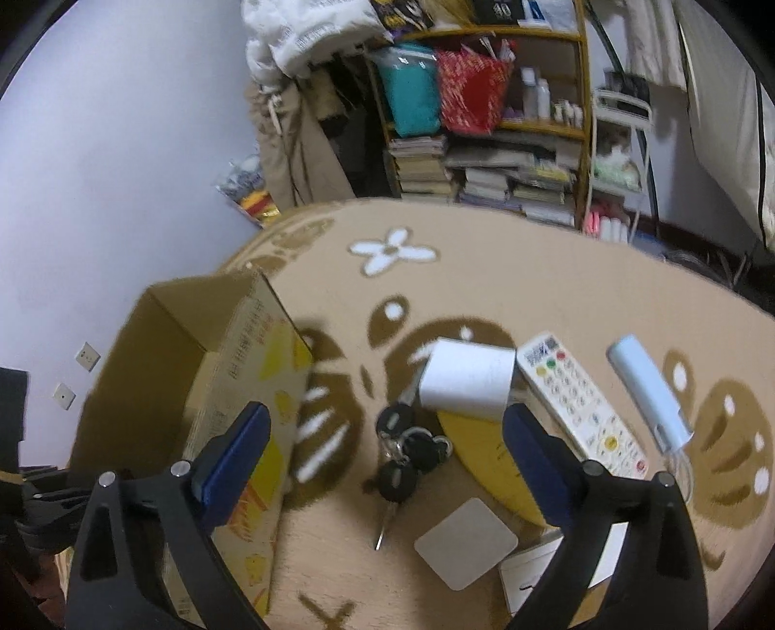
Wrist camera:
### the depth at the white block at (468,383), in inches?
7.6 inches

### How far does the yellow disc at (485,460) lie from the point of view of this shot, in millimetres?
181 millimetres

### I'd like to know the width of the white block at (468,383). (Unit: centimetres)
6.2 centimetres

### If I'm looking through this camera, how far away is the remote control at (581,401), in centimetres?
17.6 centimetres

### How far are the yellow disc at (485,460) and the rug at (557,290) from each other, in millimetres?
184 millimetres

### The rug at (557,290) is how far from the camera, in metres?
0.265 metres

